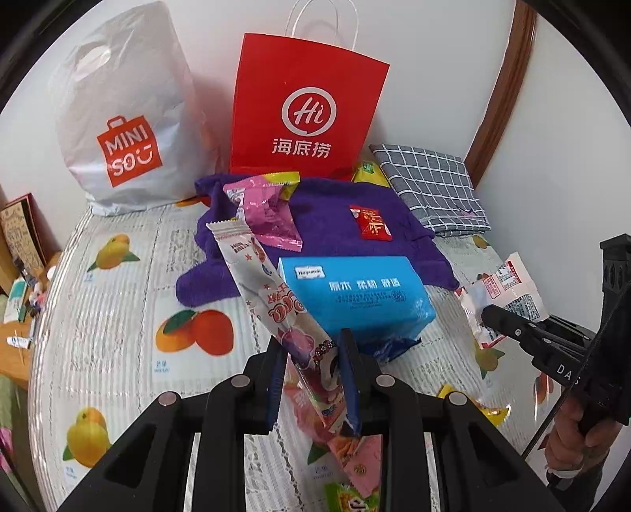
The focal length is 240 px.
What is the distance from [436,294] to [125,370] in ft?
1.325

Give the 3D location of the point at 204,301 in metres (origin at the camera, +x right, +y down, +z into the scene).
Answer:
(-0.113, 0.029, 0.237)

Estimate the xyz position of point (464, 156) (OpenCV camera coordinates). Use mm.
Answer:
(485, -374, 589)

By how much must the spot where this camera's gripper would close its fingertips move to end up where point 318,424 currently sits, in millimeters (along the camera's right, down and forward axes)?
(6, 75, 21)

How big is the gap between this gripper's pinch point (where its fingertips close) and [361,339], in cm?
9.6

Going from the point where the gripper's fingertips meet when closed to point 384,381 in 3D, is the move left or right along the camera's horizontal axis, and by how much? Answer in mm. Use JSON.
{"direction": "right", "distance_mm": 25}

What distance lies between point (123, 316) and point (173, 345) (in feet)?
0.246

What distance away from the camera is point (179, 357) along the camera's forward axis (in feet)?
0.640

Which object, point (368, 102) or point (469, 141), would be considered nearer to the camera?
point (368, 102)

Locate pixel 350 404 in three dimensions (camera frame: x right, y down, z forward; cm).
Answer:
(1.4, 4.6, 7.5)

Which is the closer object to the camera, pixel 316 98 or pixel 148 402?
pixel 148 402

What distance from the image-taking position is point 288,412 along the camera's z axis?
188mm

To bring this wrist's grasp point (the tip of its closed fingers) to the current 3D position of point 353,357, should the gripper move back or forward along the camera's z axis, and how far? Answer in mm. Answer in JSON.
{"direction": "back", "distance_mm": 42}

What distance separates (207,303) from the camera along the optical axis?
241mm

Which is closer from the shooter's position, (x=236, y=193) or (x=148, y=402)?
(x=148, y=402)

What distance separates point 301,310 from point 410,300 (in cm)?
15.8

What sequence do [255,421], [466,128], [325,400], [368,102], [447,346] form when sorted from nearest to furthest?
[255,421]
[325,400]
[447,346]
[368,102]
[466,128]

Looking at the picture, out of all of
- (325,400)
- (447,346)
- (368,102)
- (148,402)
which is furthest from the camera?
(368,102)

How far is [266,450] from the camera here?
160mm

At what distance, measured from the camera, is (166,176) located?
0.930ft

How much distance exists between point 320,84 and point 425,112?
14.12 inches

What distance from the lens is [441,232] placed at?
43.1cm

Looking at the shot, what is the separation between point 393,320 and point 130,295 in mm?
282

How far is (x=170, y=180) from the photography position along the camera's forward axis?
0.295m

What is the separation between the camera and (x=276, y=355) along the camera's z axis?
3.64 inches

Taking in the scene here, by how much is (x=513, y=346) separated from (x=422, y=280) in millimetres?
216

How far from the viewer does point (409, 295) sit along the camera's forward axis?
232mm
